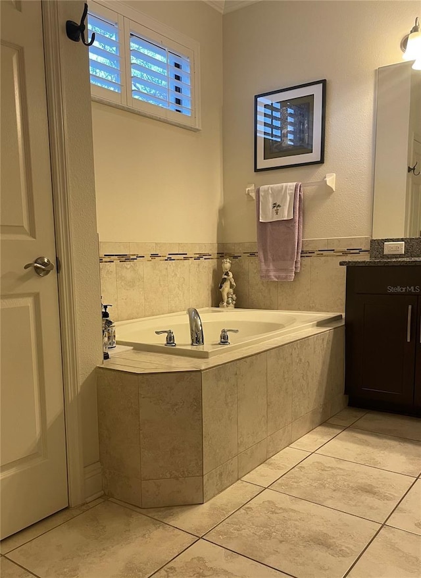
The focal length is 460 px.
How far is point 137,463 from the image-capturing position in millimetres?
1688

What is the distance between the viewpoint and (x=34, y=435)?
1.61 metres

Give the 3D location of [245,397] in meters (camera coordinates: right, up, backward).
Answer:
(0.15, -0.46, -1.92)

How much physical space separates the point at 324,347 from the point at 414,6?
2.13m

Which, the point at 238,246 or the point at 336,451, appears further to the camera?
the point at 238,246

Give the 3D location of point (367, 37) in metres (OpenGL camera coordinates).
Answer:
(1.01, 1.62, -2.95)

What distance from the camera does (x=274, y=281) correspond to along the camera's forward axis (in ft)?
11.2

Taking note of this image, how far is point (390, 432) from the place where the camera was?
236 centimetres

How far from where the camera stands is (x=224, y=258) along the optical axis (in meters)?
3.64

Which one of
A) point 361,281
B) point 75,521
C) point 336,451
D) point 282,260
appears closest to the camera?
point 75,521

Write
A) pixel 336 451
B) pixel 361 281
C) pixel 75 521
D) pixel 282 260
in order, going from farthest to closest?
pixel 282 260
pixel 361 281
pixel 336 451
pixel 75 521

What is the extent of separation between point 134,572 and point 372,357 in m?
1.79

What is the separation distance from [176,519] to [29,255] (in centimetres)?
105

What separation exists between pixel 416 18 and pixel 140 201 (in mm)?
1996

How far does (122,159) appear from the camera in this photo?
2795 mm

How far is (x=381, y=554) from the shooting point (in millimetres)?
1393

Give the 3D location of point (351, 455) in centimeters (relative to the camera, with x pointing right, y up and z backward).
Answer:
(65, -76, -210)

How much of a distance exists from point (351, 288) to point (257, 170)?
1.28 meters

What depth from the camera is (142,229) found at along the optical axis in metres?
2.94

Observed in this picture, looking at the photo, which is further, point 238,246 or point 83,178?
point 238,246

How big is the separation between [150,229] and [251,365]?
1385 mm

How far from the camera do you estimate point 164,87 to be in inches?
119

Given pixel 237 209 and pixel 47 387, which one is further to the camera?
pixel 237 209
